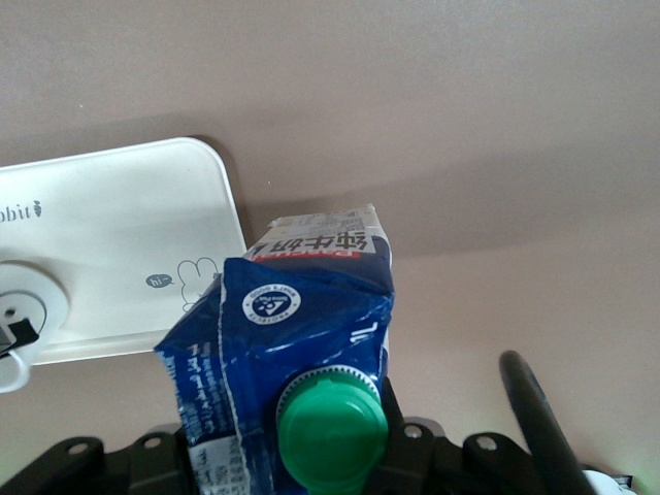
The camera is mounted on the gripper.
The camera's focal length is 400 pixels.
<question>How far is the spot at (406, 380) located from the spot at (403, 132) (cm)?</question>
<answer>Around 29.2 cm</answer>
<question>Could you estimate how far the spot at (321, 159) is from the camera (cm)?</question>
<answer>Around 36.6 cm</answer>
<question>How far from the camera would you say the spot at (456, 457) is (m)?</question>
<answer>Around 0.108 m</answer>
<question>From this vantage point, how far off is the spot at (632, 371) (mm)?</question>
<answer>Around 473 mm</answer>
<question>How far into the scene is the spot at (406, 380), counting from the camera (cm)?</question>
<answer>Around 48.1 cm</answer>
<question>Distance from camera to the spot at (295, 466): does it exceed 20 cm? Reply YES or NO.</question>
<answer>NO</answer>
